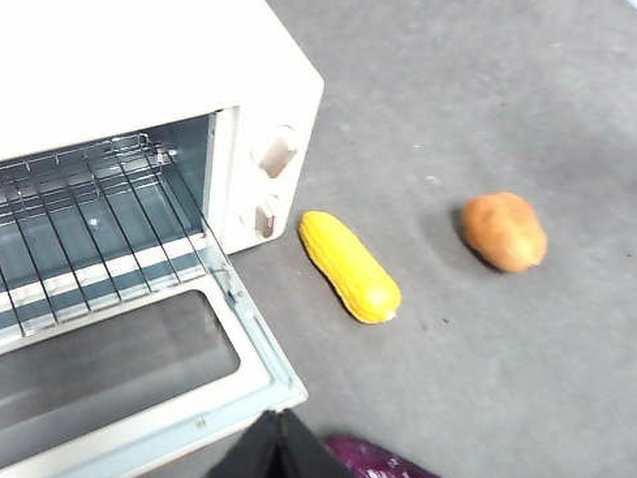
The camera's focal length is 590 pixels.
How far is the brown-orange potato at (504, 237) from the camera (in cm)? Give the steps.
True size ≈ 8.4 cm
Edges: (485, 194), (519, 271)
Apparent size = √((519 - 485)² + (271 - 194)²) = 84 px
Depth = focal length × true size / apparent size = 590 × 8.4 / 84 = 59.0 cm
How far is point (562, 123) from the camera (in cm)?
74.2
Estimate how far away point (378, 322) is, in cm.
53.3
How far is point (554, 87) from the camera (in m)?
0.774
